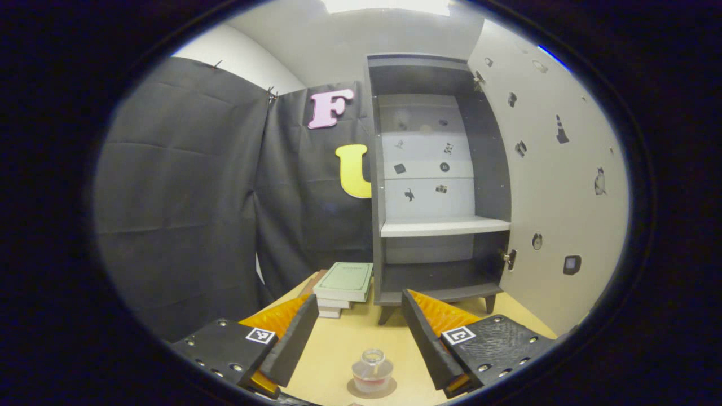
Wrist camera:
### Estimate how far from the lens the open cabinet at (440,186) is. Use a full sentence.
Seen from the camera, the open cabinet at (440,186) lies at a depth of 65.6 cm.

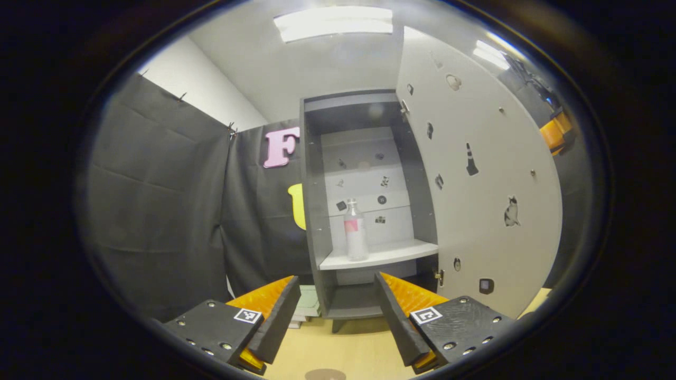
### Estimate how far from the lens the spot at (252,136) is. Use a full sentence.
Seen from the camera, the spot at (252,136) lies at a depth of 127.2 cm.

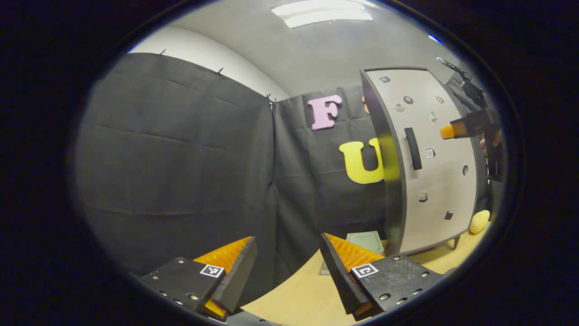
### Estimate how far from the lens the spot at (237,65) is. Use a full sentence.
Seen from the camera, the spot at (237,65) lies at a depth of 150.7 cm.

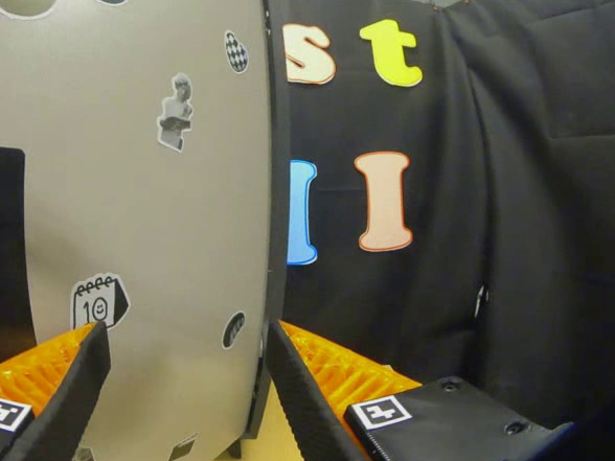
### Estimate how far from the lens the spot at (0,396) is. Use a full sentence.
Seen from the camera, the spot at (0,396) lies at a depth of 5.7 cm.

